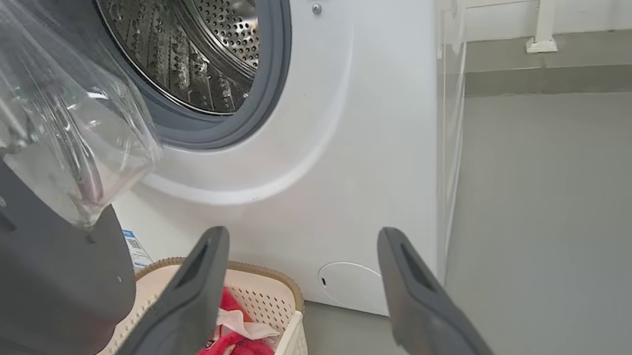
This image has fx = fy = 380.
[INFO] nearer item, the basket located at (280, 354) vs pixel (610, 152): the basket located at (280, 354)
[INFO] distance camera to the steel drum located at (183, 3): 65.3 centimeters
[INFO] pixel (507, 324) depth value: 48.9 centimeters
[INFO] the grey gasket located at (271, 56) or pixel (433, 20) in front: pixel (433, 20)
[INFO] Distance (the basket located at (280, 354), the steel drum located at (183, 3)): 60.2 centimeters
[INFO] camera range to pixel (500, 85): 91.0 centimeters
